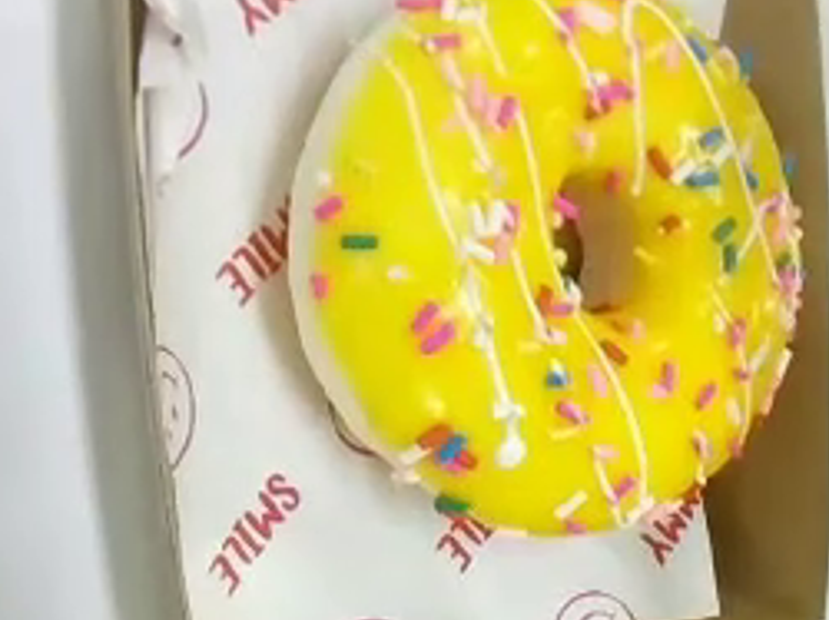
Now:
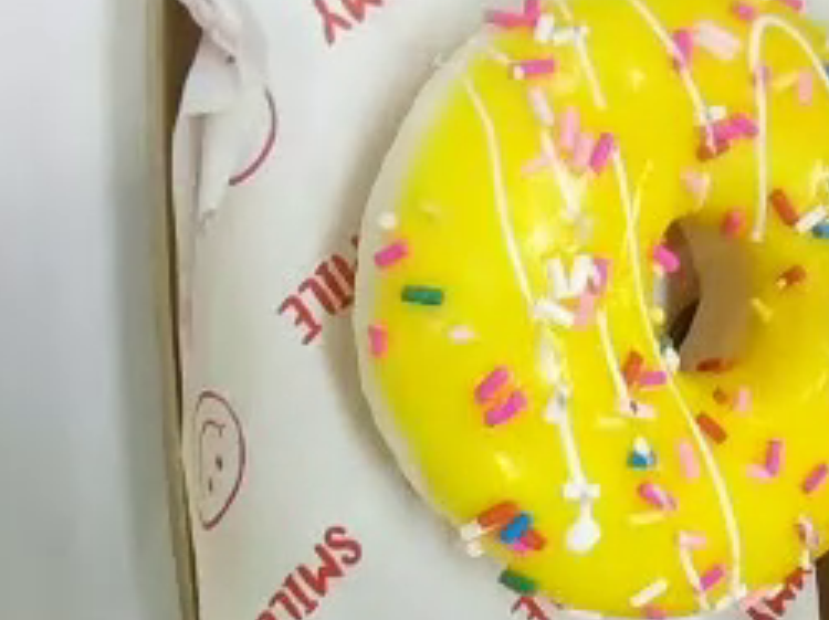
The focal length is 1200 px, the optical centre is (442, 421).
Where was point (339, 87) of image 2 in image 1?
[261, 74]
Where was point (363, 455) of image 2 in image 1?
[297, 406]
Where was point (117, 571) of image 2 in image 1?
[80, 524]
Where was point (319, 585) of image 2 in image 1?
[265, 529]
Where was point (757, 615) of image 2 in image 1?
[655, 543]
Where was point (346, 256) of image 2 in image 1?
[273, 226]
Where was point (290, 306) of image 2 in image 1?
[226, 272]
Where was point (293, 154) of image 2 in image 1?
[223, 134]
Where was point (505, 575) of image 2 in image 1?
[440, 499]
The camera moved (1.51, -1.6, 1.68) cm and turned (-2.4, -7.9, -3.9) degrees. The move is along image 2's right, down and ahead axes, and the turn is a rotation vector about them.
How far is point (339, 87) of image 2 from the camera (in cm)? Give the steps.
Same point in image 1: (261, 74)
Lens distortion: too large to triangulate
Depth ≈ 16.3 cm
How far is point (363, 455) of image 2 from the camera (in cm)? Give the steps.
Same point in image 1: (297, 406)
Lens distortion: small
Without the rotation = (297, 406) rotated by (2.4, 7.9, 3.9) degrees = (466, 352)
Shift in x = 466 − 363 = 103 px
Pixels from centre = 466 − 442 = 24 px
Depth = (focal length × move right − pixels from centre × move ahead) ÷ shift = (1200 × 1.51 − 24 × 1.68) ÷ 103 = (1812 − 40.32) ÷ 103 = 1771.68 ÷ 103 = 17.2 cm
